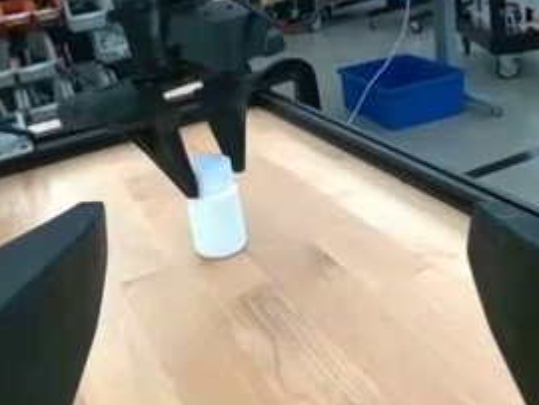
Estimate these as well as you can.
approx. length of the bottle at column 218, row 212 ... 7.9 centimeters
width of the bottle at column 218, row 212 in scene ... 3.9 centimeters
